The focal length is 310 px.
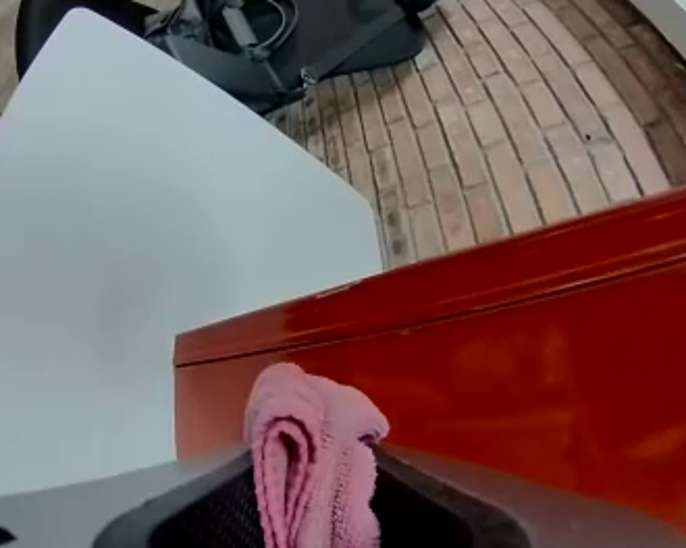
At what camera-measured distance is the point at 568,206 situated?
18.66 inches

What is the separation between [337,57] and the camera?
66.5 cm

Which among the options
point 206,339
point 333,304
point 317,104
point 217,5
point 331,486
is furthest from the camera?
point 317,104

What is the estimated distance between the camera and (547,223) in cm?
48.9

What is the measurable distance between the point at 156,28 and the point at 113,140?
29.84 inches

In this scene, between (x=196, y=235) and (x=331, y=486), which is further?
(x=196, y=235)

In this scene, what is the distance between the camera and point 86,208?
0.19 m

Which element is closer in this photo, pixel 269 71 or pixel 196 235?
pixel 196 235

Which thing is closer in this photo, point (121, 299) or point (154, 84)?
point (121, 299)

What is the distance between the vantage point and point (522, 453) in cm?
8.8

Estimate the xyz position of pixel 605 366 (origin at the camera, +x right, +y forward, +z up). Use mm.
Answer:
(84, 82, -28)

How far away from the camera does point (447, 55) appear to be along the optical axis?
0.67 meters

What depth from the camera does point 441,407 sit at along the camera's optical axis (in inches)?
4.19

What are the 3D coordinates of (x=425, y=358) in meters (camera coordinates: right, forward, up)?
(0.031, 0.115, -0.032)

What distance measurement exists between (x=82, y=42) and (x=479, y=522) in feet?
1.38

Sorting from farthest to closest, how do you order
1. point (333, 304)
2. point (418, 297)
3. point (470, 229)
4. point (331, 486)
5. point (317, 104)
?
1. point (317, 104)
2. point (470, 229)
3. point (333, 304)
4. point (418, 297)
5. point (331, 486)

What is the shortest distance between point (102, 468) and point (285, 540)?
17.4 centimetres

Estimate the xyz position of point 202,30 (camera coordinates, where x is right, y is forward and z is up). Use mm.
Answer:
(-358, 667, 654)

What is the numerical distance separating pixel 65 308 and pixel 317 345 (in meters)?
0.18

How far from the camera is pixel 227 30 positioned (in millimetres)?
644

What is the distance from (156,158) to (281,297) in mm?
200

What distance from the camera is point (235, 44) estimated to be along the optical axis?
648mm

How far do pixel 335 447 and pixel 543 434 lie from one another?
0.07 m
